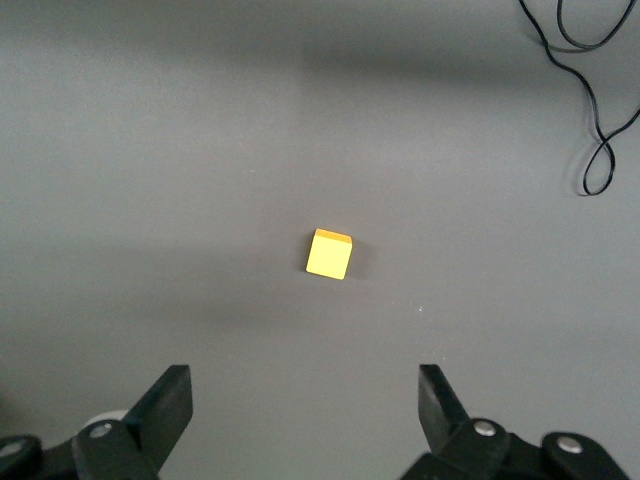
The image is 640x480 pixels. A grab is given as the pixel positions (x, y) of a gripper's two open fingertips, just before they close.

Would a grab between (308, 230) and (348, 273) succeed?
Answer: Yes

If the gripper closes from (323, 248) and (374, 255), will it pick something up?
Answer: No

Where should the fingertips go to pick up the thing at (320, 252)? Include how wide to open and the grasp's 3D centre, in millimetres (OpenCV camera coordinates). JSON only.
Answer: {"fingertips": [[304, 245], [354, 258]], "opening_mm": 70, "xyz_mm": [9, 14, 526]}

